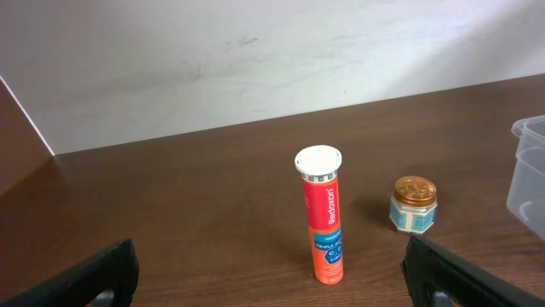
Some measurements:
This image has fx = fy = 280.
As pictured, is the small gold-lidded jar to the right or the left of the gripper fingers?
Right
Moving the small gold-lidded jar toward the container at (x=318, y=159): is that a move to the left or to the right in this view?
Left
